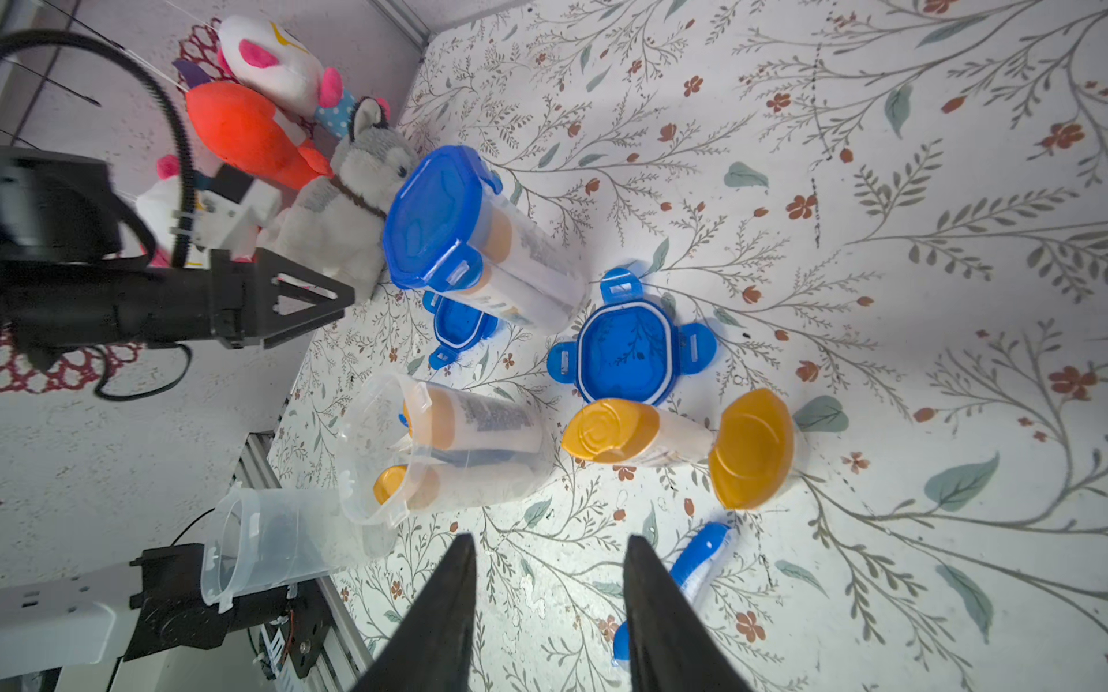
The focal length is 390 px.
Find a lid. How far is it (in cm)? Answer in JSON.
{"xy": [436, 207], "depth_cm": 23.2}
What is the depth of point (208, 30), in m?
0.518
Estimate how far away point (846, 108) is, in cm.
25.0
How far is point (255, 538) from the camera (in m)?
0.306
